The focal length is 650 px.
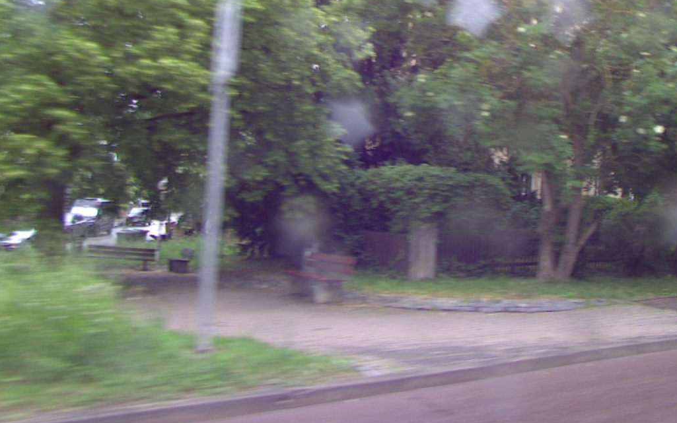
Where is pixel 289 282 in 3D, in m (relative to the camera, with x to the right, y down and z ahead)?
(-0.86, 1.22, 11.78)

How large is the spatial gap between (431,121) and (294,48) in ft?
14.6

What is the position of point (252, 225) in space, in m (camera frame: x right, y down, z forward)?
(-2.79, 0.44, 21.58)

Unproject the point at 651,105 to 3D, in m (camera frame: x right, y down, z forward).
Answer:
(4.51, -1.47, 9.10)

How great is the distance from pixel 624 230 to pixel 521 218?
3.07 meters

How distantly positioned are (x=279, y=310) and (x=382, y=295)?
1685 millimetres

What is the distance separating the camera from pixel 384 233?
46.8ft

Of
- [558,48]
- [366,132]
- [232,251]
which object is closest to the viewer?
[558,48]

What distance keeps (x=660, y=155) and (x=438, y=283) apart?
4.55 meters

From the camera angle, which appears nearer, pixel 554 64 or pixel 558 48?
pixel 558 48

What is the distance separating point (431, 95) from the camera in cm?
1032

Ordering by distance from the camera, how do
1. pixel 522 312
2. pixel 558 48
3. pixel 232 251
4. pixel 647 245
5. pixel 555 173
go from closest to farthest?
1. pixel 522 312
2. pixel 558 48
3. pixel 555 173
4. pixel 647 245
5. pixel 232 251

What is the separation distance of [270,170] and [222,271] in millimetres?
3594

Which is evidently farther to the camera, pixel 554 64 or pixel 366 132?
pixel 366 132

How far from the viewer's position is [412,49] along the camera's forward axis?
1116cm

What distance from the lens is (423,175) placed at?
1326cm

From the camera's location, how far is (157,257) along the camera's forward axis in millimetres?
23564

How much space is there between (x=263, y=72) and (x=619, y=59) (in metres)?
6.43

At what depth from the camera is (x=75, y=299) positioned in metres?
5.19

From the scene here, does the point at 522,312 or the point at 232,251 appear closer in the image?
the point at 522,312

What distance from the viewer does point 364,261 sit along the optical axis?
49.7ft

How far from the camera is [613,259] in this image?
14308 millimetres

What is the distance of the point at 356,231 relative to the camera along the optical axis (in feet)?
50.0
